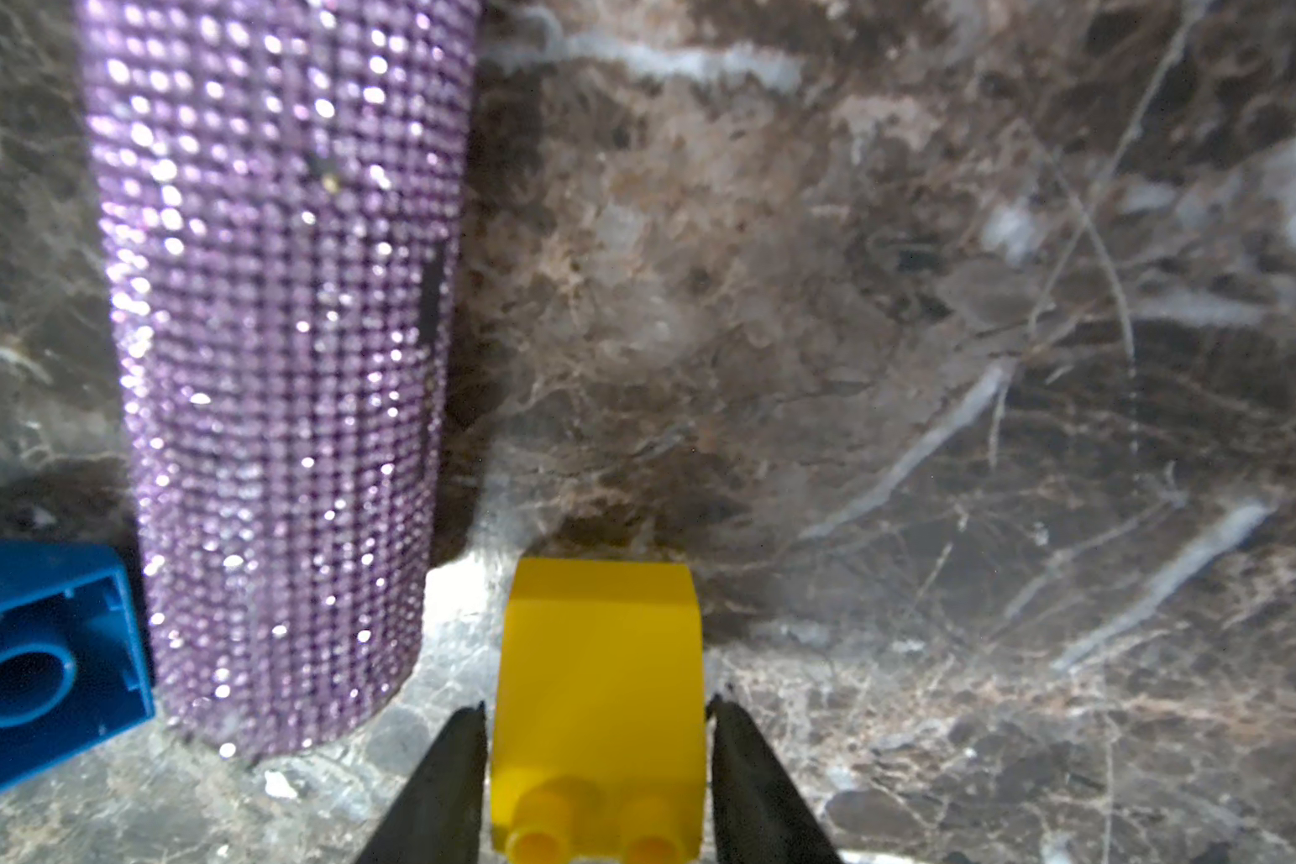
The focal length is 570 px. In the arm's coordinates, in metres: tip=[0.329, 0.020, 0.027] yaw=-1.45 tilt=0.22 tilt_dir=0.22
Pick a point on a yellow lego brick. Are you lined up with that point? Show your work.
Yellow lego brick: pixel (599, 752)
Where the gripper would land: (592, 734)
Error right in the image ~ 0.002 m
Error up in the image ~ 0.007 m, ignoring height (the point only appears below the landing spot because of the viewpoint)
Image right, in the arm's axes = (cos(yaw), sin(yaw)) = (cos(-1.45), sin(-1.45)) = (0.121, -0.993)
Image up, in the arm's axes = (-sin(yaw), cos(yaw)) = (0.993, 0.121)
Move = error right * image right + error up * image up = 0.002 * (0.121, -0.993) + 0.007 * (0.993, 0.121) = (0.007, -0.001) m
Goal = tip + move = (0.329, 0.020) + (0.007, -0.001) = (0.336, 0.019) m
Length of the move = sqrt(0.007**2 + (-0.001)**2) = 0.007 m
Lined up (within 0.02 m)? 0.007 < 0.02, so yes
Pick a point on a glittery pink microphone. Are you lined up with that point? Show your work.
Glittery pink microphone: pixel (280, 18)
Where the gripper would land: (592, 734)
Error right in the image ~ -0.026 m
Error up in the image ~ 0.091 m
Image right, in the arm's axes = (cos(yaw), sin(yaw)) = (cos(-1.45), sin(-1.45)) = (0.121, -0.993)
Image up, in the arm's axes = (-sin(yaw), cos(yaw)) = (0.993, 0.121)
Move = error right * image right + error up * image up = -0.026 * (0.121, -0.993) + 0.091 * (0.993, 0.121) = (0.087, 0.037) m
Goal = tip + move = (0.329, 0.020) + (0.087, 0.037) = (0.416, 0.057) m
Length of the move = sqrt(0.087**2 + 0.037**2) = 0.095 m
Lined up (within 0.02 m)? 0.095 >= 0.02, so no
